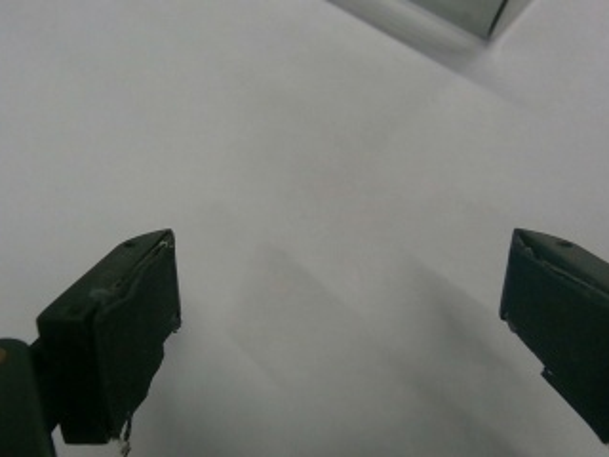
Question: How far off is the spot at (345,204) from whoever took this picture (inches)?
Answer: roughly 5.2 in

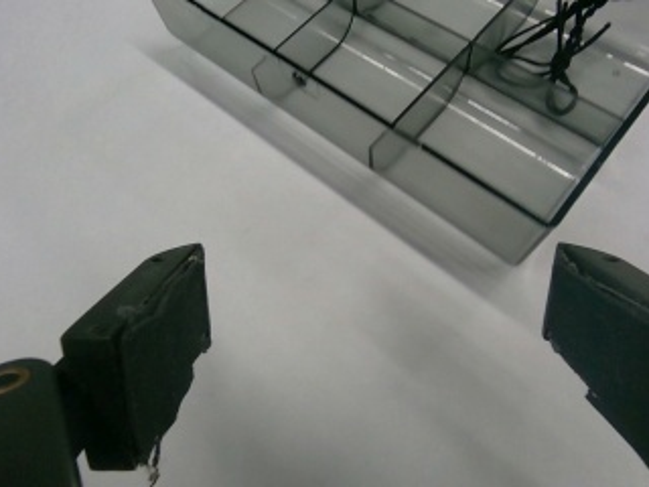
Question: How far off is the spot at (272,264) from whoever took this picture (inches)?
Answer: roughly 6.5 in

